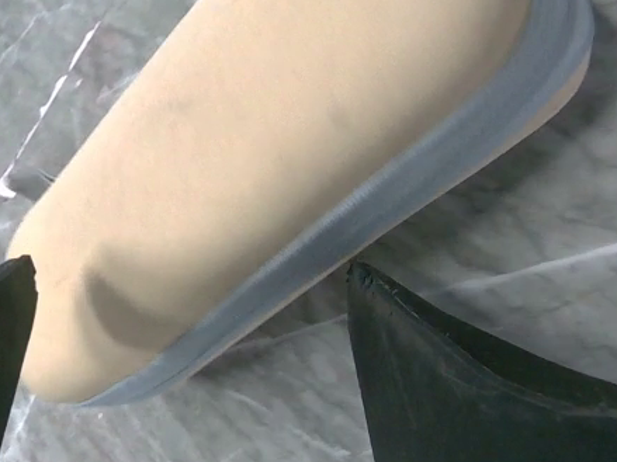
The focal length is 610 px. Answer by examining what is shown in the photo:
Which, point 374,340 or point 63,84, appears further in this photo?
point 63,84

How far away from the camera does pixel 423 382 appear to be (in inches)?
3.88

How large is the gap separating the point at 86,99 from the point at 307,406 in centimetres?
14.3

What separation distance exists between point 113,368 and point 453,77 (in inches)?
4.42

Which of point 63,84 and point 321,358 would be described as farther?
point 63,84

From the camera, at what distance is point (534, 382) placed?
0.082 metres

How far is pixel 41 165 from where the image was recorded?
0.247 m

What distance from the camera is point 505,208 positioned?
0.536 feet

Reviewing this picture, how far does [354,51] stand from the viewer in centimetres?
12.0

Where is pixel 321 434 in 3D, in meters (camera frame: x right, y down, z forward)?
(0.003, 0.062, 0.194)

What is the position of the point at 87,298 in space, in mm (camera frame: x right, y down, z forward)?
(-59, 18, 157)

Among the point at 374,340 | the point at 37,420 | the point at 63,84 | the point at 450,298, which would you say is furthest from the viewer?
the point at 37,420

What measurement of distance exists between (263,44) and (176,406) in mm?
144

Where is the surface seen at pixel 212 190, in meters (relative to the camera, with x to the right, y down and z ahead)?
(-0.022, -0.009, 0.136)

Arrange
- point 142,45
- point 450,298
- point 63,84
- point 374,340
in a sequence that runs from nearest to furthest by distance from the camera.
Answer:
point 374,340
point 450,298
point 142,45
point 63,84

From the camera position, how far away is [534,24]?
120 mm

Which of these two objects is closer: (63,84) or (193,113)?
(193,113)

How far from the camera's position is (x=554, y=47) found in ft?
0.421

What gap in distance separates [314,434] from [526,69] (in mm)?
125

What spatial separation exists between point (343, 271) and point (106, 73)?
12.1 cm

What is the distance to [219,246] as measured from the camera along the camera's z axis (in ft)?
0.452

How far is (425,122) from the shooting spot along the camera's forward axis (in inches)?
4.72

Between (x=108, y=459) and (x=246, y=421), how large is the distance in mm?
73
